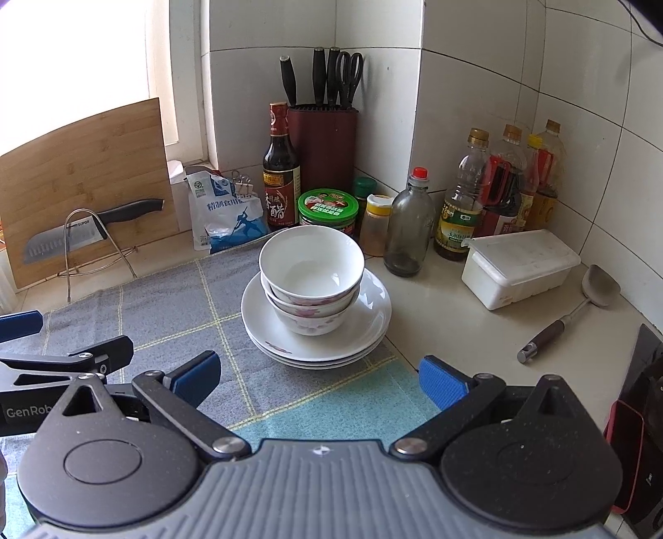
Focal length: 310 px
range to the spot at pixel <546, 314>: 16.5 in.
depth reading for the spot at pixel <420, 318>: 16.5 in.
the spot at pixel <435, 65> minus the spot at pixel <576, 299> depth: -3.5 in.
